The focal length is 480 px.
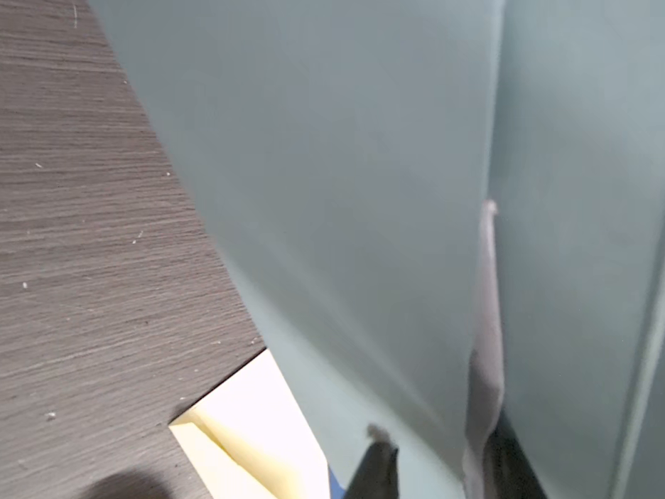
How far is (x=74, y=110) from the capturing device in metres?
0.316

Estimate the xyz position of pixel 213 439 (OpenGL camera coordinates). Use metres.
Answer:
(-0.075, -0.118, -0.360)

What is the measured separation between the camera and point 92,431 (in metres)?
0.330

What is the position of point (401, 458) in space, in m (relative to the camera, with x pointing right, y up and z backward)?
(0.021, -0.057, -0.144)

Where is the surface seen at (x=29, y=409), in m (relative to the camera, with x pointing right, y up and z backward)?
(-0.161, -0.080, -0.314)

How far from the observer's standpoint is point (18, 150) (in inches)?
12.01

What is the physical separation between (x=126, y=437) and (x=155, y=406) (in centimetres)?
2.1

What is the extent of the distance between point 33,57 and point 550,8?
334 mm

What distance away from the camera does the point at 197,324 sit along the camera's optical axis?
357 millimetres

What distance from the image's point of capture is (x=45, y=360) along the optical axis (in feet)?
1.039

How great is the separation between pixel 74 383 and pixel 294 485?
16.9 cm

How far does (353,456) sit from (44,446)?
224 mm

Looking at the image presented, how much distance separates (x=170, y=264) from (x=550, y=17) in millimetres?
331

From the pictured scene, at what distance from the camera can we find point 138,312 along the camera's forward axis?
339 millimetres

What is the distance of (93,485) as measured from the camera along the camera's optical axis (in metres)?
0.331

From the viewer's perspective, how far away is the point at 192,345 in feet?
1.167

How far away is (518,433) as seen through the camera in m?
0.099
